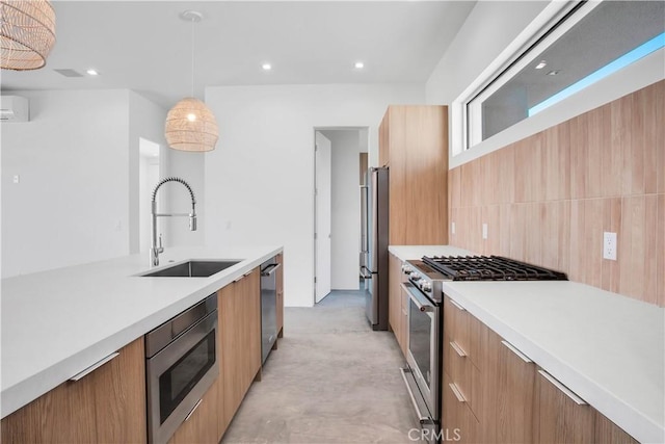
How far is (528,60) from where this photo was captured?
7.19 feet

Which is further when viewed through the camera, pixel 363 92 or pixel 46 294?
pixel 363 92

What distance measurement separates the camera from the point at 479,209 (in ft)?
8.52

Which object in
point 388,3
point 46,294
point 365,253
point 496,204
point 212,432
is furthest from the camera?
point 365,253

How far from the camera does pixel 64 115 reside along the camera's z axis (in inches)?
188

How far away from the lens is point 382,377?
243 centimetres

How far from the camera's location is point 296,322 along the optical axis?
3.77m

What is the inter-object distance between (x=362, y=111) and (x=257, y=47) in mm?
1578

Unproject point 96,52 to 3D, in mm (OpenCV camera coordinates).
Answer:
(-2535, -1817, 3629)

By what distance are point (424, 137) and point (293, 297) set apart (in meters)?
2.63

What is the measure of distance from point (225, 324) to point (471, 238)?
2041 mm

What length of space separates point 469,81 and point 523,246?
5.40ft

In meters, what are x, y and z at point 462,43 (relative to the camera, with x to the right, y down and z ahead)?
(1.17, -1.61, 3.04)

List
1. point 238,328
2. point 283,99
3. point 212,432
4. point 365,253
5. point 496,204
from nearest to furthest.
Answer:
point 212,432 < point 238,328 < point 496,204 < point 365,253 < point 283,99

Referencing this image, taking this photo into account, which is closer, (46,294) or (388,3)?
(46,294)

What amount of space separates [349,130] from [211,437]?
4187 mm

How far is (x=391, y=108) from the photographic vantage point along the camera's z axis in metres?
3.37

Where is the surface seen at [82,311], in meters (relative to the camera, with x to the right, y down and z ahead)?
(-0.73, 0.26, 0.99)

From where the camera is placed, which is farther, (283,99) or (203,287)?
(283,99)

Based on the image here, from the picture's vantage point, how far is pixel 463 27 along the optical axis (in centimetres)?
302

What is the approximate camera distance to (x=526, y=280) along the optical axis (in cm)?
154

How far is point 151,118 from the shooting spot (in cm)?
538

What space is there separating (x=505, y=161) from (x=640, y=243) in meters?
1.13
